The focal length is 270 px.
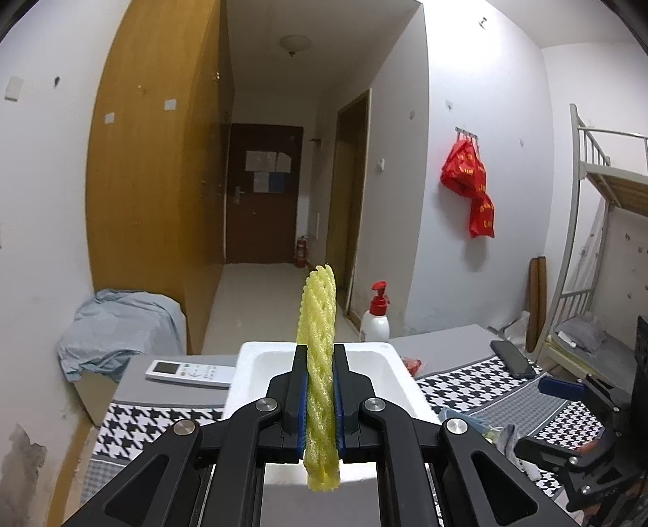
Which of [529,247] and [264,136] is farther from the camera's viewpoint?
[264,136]

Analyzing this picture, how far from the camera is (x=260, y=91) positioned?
3.212m

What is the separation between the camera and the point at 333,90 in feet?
9.217

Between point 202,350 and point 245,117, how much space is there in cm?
314.8

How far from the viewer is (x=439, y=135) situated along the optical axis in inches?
51.53

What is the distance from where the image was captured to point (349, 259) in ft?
8.398

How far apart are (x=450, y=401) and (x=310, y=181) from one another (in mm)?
3675

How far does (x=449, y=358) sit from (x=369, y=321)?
281mm

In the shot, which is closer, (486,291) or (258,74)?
(486,291)

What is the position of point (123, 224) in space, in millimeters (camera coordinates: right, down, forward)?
(-1024, -220, 1077)

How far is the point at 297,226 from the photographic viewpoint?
3921 mm

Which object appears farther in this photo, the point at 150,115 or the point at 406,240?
the point at 406,240

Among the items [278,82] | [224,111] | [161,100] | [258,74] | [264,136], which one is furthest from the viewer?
[264,136]

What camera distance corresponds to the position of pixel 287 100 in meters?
3.367

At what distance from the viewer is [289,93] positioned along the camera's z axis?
130.57 inches

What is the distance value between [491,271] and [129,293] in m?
2.330

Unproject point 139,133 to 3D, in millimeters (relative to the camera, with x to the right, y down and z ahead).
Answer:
(-907, -673, 982)

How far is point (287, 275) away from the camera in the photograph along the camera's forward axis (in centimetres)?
346.2

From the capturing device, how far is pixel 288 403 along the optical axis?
0.239ft

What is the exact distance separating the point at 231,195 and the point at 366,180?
2.213 meters

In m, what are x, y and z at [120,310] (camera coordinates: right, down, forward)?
(-0.990, 0.207, 1.007)

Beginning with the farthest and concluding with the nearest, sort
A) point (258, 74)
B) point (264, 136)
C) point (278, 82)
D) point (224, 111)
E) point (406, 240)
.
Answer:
point (264, 136) → point (278, 82) → point (258, 74) → point (224, 111) → point (406, 240)

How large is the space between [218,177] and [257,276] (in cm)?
132.8
